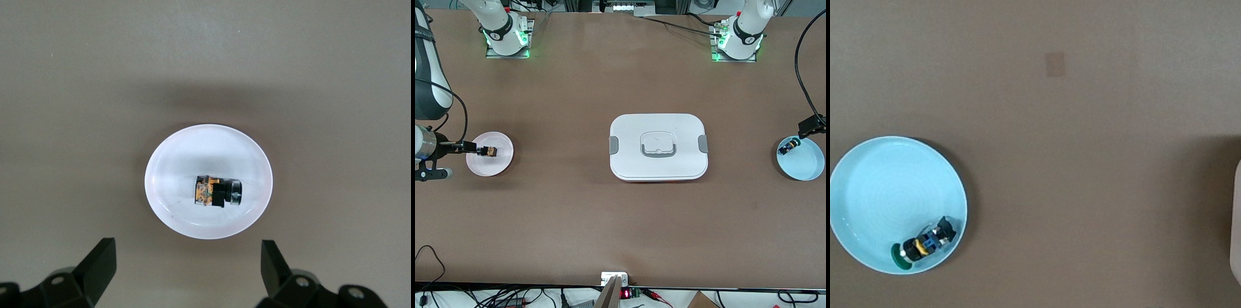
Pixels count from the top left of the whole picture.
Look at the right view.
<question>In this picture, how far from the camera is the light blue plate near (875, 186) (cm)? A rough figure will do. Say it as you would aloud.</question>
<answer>fifty-seven centimetres</answer>
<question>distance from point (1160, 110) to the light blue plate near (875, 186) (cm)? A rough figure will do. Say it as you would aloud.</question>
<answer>thirty-eight centimetres</answer>
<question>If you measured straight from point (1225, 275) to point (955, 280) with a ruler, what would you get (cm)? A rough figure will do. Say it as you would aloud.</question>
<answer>thirty-six centimetres</answer>
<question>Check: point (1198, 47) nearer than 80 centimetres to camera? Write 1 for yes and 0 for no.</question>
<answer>1</answer>
